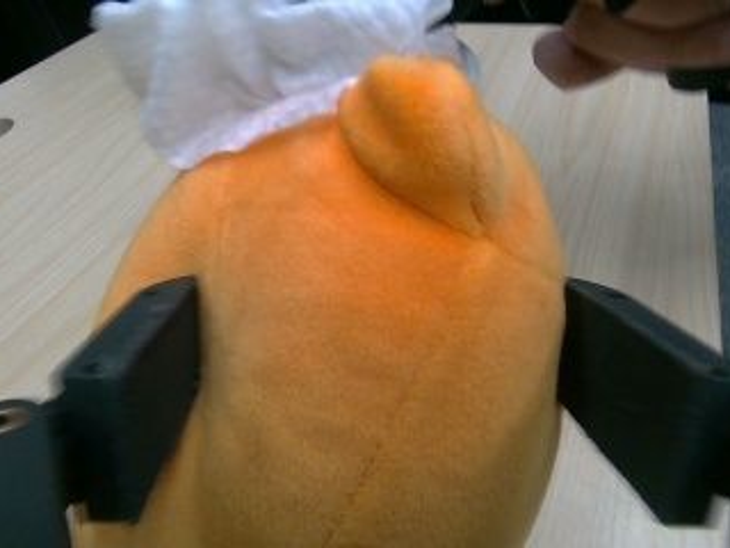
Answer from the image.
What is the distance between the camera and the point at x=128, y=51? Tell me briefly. Close to 10.4 centimetres.
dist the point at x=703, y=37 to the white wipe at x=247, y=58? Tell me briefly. It's about 13.2 centimetres.
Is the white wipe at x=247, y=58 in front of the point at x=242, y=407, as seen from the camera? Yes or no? no
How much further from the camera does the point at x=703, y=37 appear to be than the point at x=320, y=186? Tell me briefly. The gap is 6.7 centimetres.
